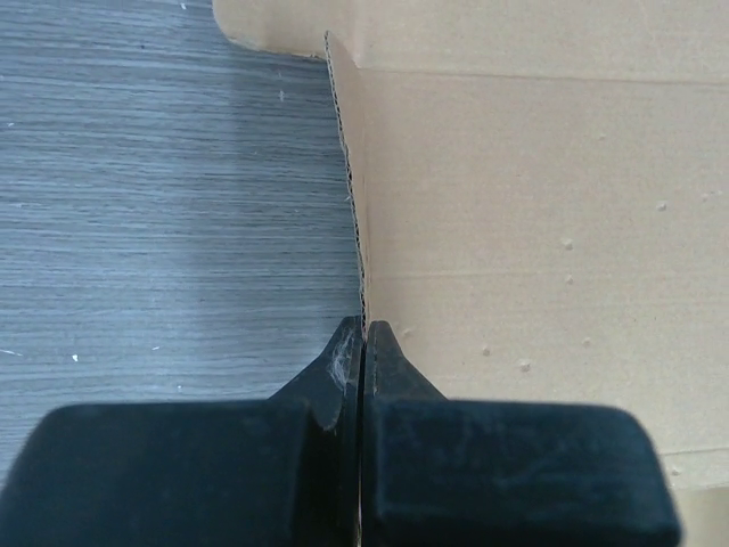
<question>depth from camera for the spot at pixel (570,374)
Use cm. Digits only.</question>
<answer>21.1</answer>
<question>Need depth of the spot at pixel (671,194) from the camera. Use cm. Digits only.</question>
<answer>20.8</answer>
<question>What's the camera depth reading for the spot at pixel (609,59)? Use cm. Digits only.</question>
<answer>20.0</answer>
